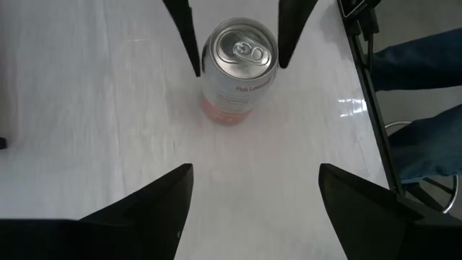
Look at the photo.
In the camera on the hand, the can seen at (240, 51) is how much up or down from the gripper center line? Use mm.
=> Up: 52 mm
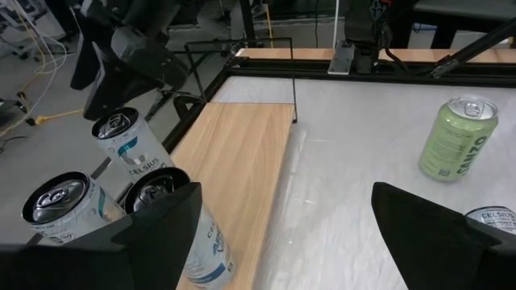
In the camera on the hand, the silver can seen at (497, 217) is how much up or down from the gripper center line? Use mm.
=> Down: 121 mm
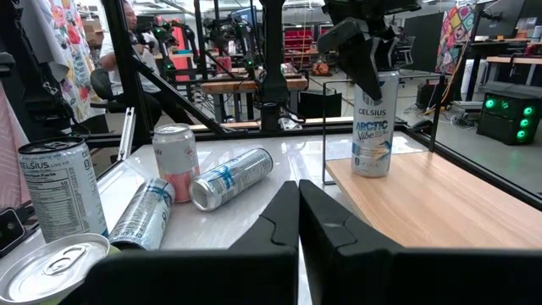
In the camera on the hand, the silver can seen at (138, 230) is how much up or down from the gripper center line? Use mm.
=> Down: 134 mm
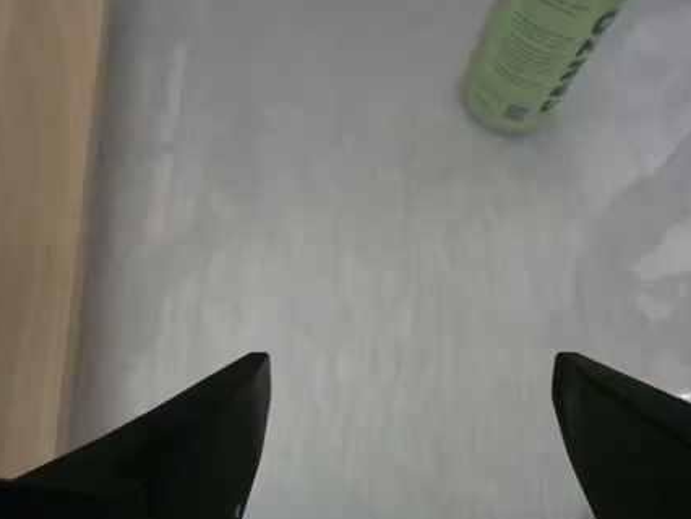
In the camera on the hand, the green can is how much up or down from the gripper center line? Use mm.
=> Up: 89 mm
